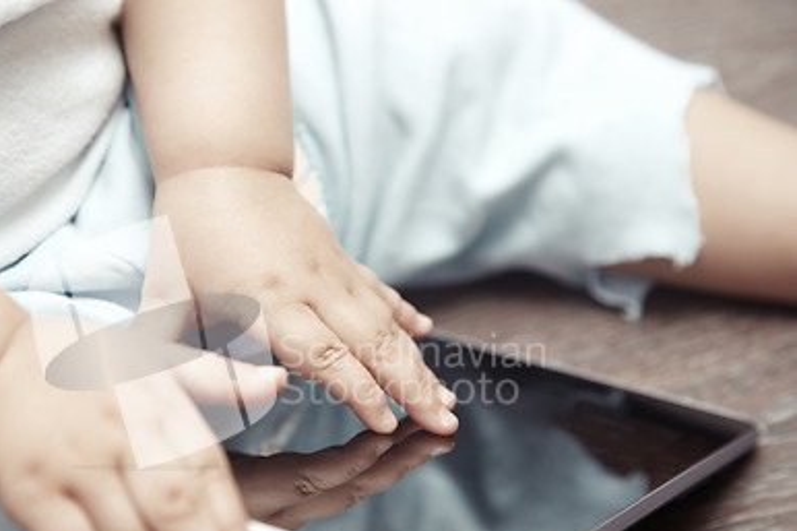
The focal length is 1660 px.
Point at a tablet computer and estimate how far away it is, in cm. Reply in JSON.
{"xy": [471, 480], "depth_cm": 53.1}
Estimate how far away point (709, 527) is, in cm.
58.2
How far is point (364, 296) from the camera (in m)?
0.570
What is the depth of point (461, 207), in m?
0.683
